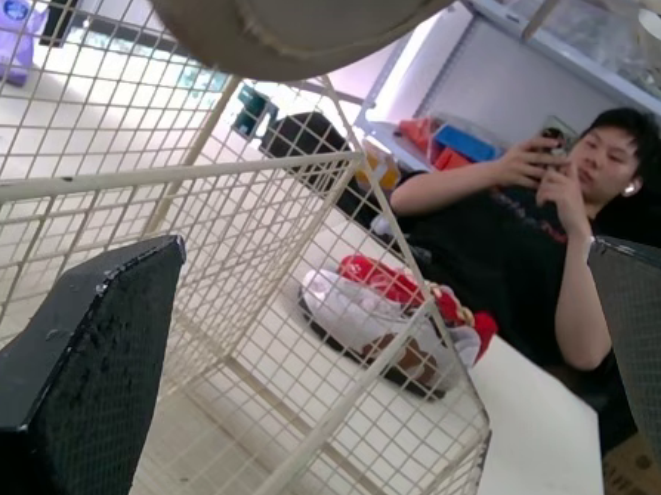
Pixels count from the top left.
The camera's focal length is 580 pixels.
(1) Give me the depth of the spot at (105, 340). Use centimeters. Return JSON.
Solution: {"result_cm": 7.1}
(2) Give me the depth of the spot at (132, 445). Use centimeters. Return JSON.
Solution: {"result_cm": 8.1}
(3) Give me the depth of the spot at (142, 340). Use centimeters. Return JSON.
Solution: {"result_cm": 8.4}
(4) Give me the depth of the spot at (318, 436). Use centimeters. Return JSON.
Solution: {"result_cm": 19.6}
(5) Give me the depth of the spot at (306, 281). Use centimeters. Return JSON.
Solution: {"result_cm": 54.1}
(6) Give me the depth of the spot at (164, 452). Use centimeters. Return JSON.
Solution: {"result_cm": 32.2}
